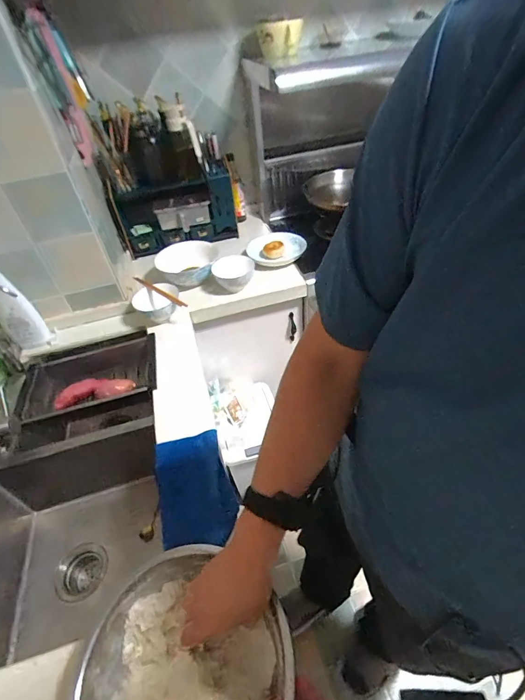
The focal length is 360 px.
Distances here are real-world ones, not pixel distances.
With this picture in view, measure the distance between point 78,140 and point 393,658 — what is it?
1.652m

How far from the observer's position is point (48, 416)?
83.6cm

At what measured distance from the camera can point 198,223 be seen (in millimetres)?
1241

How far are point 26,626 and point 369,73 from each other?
60.82 inches

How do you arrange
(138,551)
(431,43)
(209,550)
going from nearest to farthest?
(431,43), (209,550), (138,551)

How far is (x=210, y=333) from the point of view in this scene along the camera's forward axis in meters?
1.123

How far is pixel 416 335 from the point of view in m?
0.278

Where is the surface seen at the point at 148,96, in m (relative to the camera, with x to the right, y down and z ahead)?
(-0.353, -0.788, 1.109)

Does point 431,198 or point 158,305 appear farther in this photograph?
point 158,305

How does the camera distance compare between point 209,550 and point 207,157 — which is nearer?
point 209,550

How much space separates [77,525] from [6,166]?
86.1cm

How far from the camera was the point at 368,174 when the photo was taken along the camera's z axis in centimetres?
27.0

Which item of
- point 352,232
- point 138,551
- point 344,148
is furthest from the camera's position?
point 344,148

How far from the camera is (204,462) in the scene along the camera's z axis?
69.3 centimetres

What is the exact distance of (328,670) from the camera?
1.035m

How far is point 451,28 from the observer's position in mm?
203

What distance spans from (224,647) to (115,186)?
4.019 ft

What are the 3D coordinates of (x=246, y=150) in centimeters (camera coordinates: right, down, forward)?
(-5.7, -70.0, 125.2)

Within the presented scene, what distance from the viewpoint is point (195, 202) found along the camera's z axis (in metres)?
1.214

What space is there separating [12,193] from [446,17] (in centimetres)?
96.1

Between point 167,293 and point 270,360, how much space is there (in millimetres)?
477

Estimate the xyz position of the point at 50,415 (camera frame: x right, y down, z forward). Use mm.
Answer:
(-497, 154, 839)
